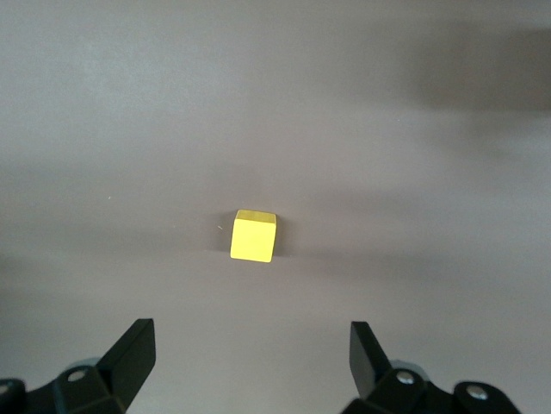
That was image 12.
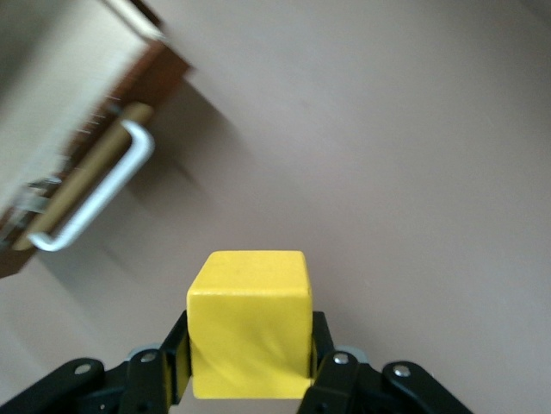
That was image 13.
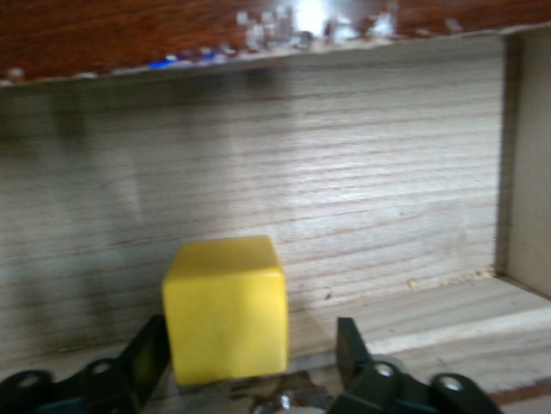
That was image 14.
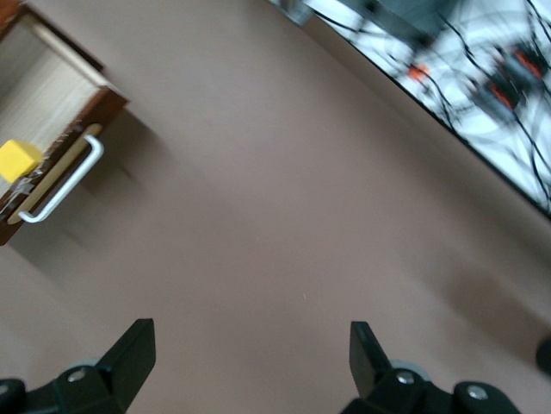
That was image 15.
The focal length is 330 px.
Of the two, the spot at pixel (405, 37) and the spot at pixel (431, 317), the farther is the spot at pixel (431, 317).
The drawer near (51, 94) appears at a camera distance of 53.5 cm.
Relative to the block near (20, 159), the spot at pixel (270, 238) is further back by 17.7 cm.
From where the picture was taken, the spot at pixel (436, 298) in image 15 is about 66.7 cm away.
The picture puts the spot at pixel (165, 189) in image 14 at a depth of 17.1 cm.
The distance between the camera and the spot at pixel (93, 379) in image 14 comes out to 10.4 cm.
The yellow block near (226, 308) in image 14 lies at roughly 13.4 cm from the camera.
